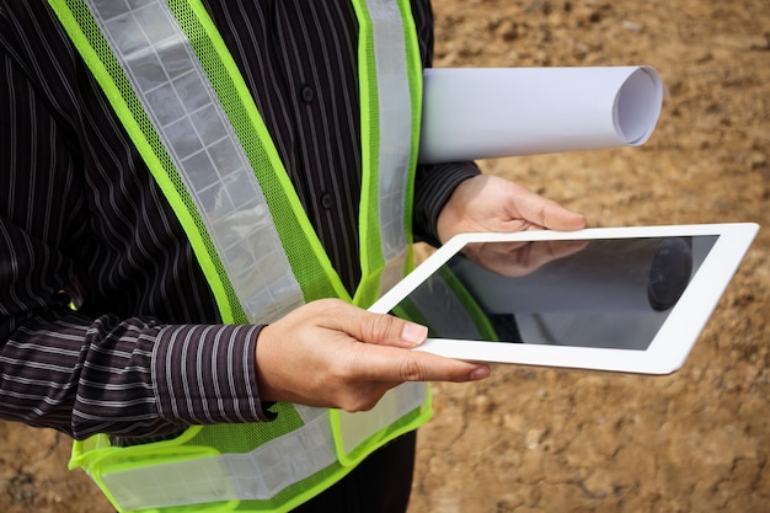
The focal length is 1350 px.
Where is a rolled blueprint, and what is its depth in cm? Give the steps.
Pixel: (535, 111)
Edge pixels: (422, 118), (661, 101)
Apparent size = √((661 − 422)² + (118 − 101)²) = 240 px
Actual size ≈ 17.0 cm
Distance from the camera = focal length × actual size ÷ apparent size = 1350 × 17.0 ÷ 240 = 95.6 cm
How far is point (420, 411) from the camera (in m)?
1.057
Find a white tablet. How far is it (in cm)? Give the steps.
Pixel: (573, 293)
Edge pixels: (374, 308), (728, 282)
Apparent size = √((728 − 374)² + (308 − 282)²) = 355 px
Actual size ≈ 22.1 cm
Distance from the camera = focal length × actual size ÷ apparent size = 1350 × 22.1 ÷ 355 = 84.0 cm
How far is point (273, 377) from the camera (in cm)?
80.8
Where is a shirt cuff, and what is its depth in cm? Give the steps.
Pixel: (208, 374)
Edge pixels: (154, 352), (273, 416)
Apparent size = √((273 − 154)² + (416 − 352)²) = 135 px
Actual size ≈ 8.1 cm
Distance from the camera = focal length × actual size ÷ apparent size = 1350 × 8.1 ÷ 135 = 81.0 cm
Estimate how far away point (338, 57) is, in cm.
88.5
